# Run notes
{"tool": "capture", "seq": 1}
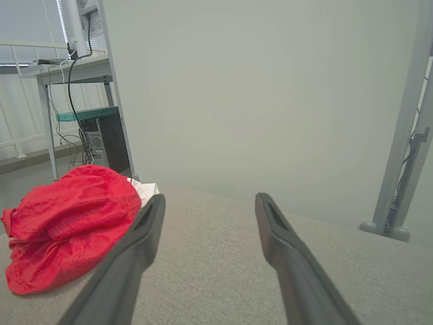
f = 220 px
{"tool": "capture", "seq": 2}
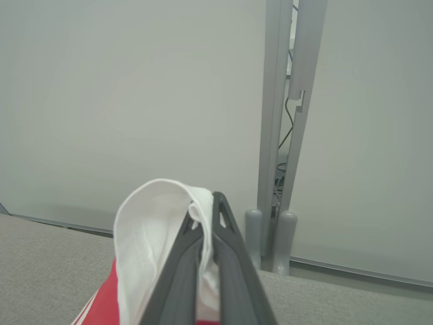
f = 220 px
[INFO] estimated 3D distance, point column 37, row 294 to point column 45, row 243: 8.9 centimeters
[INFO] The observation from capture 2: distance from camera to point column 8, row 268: 27.0 centimeters
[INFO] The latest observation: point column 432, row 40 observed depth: 25.9 centimeters
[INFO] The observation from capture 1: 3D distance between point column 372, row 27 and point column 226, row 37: 34.0 centimeters
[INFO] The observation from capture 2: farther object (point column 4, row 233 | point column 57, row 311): point column 4, row 233
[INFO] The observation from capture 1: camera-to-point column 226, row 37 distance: 61.4 centimeters
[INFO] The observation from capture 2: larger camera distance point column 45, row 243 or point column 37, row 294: point column 45, row 243
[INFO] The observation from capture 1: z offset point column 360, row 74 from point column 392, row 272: 22.9 centimeters
